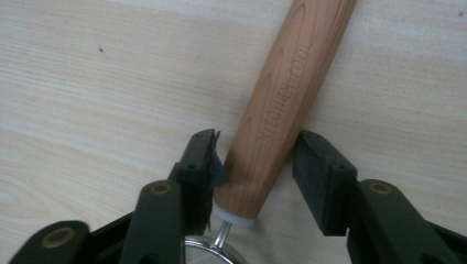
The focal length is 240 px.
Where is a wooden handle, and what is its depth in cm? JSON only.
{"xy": [302, 53], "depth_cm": 9.3}
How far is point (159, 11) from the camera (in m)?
0.115
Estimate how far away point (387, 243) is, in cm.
5.0
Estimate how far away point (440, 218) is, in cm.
11.2
